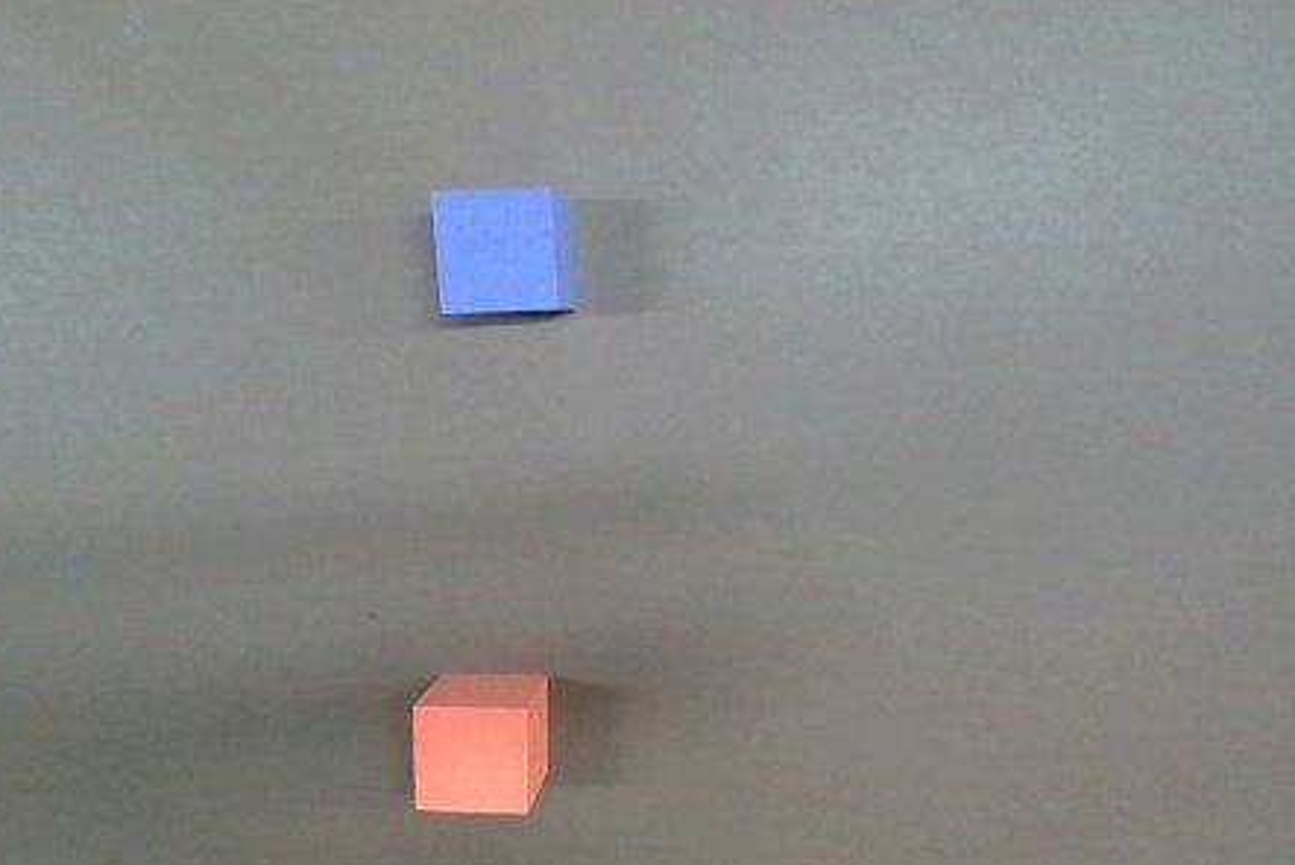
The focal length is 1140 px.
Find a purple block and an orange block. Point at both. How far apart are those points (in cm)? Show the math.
Purple block: pixel (499, 253), depth ≈ 55.8 cm
Orange block: pixel (479, 743), depth ≈ 60.3 cm
Offset across the image ≈ 25.1 cm
Depth offset = 60.3 - 55.8 = 4.5 cm
Distance = sqrt(offset across the image^2 + depth offset^2) = sqrt(25.1^2 + 4.5^2) = 25.5 cm
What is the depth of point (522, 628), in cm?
66.0
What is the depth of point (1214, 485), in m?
0.641
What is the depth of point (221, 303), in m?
0.623
